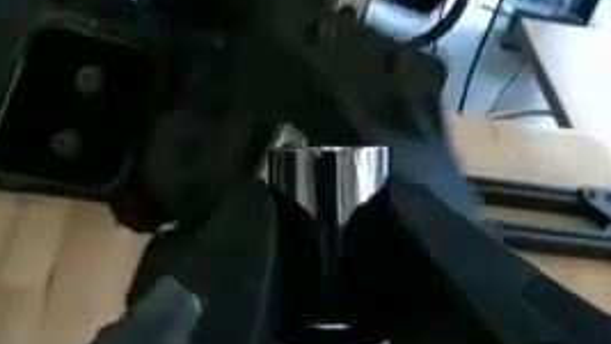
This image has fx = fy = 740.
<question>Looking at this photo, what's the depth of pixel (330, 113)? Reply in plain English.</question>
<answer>16.8 cm or so.</answer>
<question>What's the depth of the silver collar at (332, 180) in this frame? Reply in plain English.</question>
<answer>The camera is 9.8 cm from the silver collar at (332, 180).</answer>
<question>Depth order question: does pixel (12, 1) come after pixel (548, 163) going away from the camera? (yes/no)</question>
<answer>no</answer>
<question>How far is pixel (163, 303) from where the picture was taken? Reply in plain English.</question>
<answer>Roughly 7.0 cm from the viewpoint.</answer>
